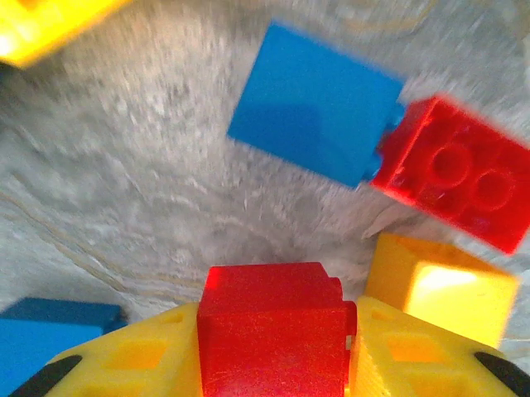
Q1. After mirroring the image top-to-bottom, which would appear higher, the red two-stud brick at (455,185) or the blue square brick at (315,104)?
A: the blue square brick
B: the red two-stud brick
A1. B

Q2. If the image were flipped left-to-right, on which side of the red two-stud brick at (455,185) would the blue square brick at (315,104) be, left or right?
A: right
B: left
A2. A

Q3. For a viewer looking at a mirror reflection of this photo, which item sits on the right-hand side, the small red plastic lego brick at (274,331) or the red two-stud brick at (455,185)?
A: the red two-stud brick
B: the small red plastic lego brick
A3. B

